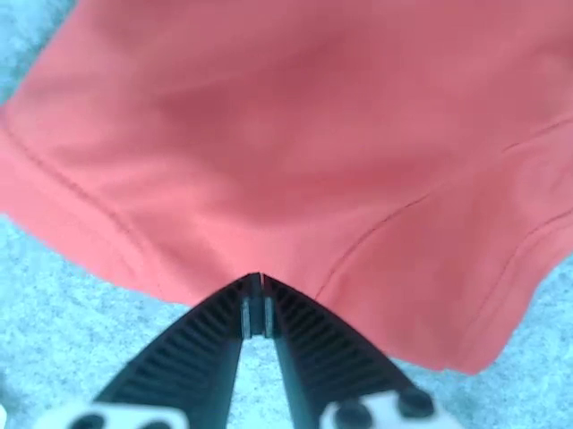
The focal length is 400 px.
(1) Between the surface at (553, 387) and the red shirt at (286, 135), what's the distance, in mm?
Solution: It comes to 197 mm.
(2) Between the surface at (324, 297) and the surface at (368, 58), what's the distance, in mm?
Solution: It comes to 97 mm.
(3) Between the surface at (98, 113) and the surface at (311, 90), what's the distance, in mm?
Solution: It comes to 74 mm.
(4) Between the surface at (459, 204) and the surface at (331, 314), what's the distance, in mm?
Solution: It comes to 88 mm.
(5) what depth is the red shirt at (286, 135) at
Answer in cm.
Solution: The red shirt at (286, 135) sits about 14.8 cm away.
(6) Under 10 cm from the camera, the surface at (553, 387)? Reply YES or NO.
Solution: NO
